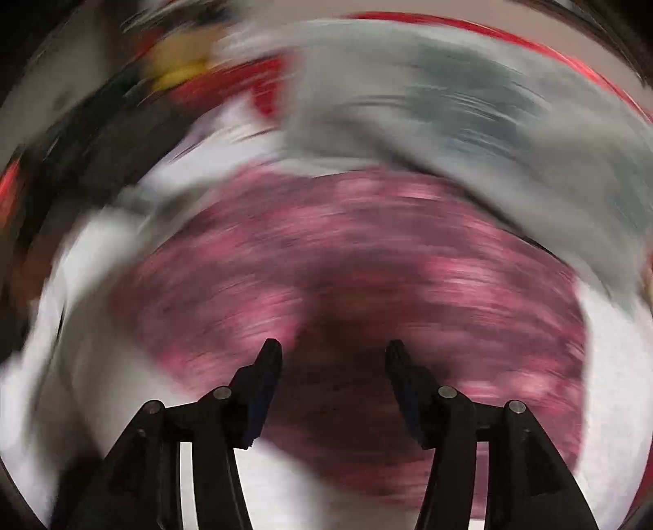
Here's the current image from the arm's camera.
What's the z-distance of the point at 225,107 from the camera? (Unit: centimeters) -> 49.6cm.
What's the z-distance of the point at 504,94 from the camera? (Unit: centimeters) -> 15.5cm.
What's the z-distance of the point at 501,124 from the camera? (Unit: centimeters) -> 17.2cm.
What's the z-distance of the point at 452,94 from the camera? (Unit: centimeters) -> 18.8cm.
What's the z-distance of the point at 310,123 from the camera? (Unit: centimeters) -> 28.1cm.
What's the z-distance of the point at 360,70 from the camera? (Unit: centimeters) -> 22.2cm.
